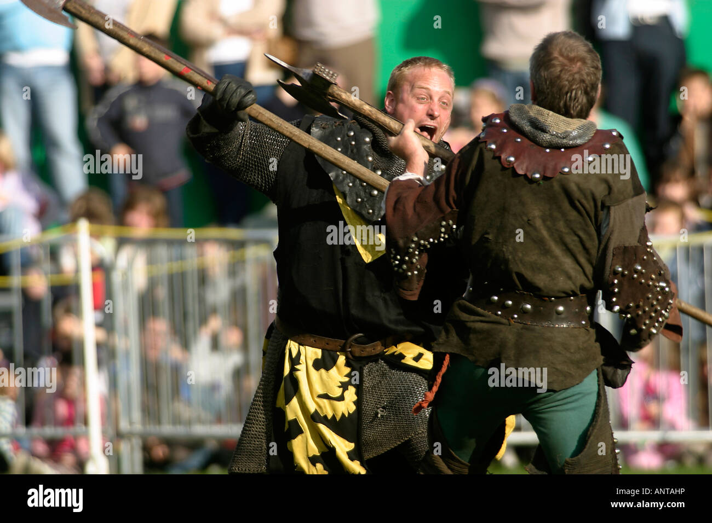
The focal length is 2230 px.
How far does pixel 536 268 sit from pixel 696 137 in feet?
34.1

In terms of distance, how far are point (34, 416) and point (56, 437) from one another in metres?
0.22

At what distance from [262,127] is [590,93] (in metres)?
2.03

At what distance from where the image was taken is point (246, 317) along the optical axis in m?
13.9

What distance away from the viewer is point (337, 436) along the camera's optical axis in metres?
8.06

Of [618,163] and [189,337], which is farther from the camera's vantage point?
[189,337]

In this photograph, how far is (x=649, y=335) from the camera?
22.3ft

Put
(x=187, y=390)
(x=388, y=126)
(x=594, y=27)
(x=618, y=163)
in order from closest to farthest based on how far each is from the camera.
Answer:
1. (x=618, y=163)
2. (x=388, y=126)
3. (x=187, y=390)
4. (x=594, y=27)

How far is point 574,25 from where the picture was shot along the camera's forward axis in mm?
17812

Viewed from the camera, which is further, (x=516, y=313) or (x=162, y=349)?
(x=162, y=349)

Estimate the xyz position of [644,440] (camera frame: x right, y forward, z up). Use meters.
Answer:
(1.75, 13.53, -1.08)

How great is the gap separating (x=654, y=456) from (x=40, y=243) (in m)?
4.04

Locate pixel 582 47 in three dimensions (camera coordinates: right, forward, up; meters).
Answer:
(0.67, 6.62, 0.64)

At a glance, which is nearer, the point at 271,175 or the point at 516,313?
the point at 516,313

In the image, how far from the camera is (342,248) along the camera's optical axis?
8.11 m

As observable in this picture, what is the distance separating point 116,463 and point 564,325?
751 centimetres

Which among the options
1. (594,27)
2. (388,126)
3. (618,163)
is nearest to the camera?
(618,163)

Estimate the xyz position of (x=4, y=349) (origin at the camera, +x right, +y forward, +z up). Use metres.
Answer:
(-2.24, 14.18, -0.56)

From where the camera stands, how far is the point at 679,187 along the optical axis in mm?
15969

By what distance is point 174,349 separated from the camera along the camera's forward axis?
13.9 metres

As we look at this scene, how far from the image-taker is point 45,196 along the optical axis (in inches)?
677

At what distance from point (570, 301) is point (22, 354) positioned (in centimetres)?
762

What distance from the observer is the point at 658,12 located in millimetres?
16984
